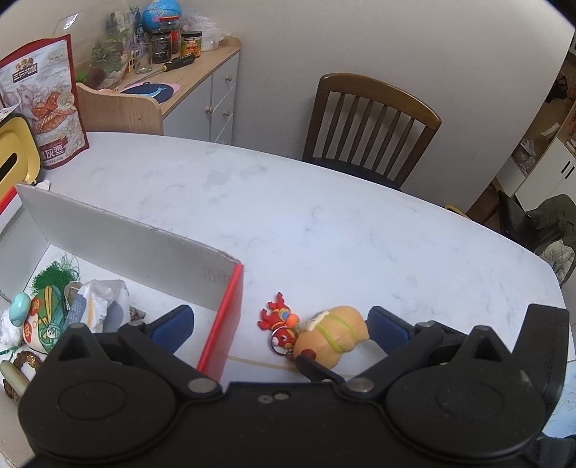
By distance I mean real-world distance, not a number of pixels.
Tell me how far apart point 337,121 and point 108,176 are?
0.673 metres

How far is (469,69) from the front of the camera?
0.541m

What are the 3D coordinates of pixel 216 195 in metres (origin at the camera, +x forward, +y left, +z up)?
(0.343, 0.099, 0.068)

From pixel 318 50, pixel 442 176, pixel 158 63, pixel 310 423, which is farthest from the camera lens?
pixel 442 176

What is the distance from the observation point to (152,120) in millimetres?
358

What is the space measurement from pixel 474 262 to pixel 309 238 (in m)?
0.289

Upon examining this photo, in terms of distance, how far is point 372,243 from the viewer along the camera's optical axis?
344 mm

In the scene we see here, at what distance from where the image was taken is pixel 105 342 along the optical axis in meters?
0.072

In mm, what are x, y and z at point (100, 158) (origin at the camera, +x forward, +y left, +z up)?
(334, 310, 143)

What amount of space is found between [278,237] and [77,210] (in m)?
0.226

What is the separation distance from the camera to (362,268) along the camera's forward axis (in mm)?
317

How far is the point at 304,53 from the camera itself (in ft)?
2.132

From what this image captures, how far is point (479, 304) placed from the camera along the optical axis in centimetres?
31.6

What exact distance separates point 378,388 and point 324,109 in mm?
842

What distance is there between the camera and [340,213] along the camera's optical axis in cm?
36.6

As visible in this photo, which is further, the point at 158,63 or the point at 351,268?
the point at 158,63

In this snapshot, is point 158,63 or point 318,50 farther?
point 318,50

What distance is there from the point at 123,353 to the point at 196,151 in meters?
0.375

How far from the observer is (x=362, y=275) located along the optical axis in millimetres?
311

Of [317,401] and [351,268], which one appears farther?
[351,268]

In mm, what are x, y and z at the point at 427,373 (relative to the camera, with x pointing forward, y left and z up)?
(60, -38, -35)

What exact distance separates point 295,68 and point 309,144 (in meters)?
0.268

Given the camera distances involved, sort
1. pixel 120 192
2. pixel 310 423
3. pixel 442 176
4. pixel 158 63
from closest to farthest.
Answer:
pixel 310 423 → pixel 120 192 → pixel 158 63 → pixel 442 176
